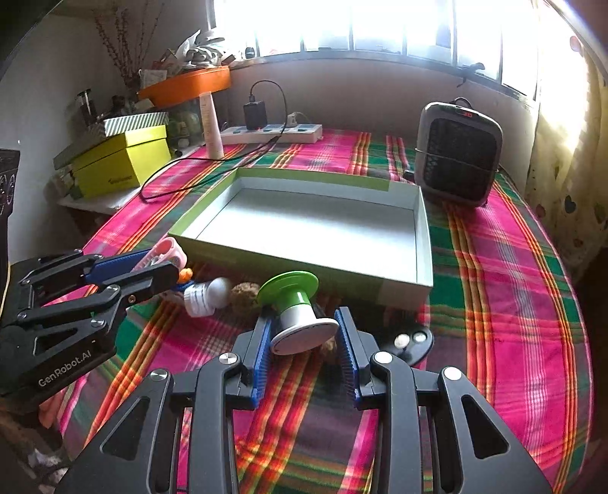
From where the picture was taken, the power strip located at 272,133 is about 0.457 m away.
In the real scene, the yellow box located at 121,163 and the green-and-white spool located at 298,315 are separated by 0.514 m, point to point.
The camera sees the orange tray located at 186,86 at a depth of 0.427 m.
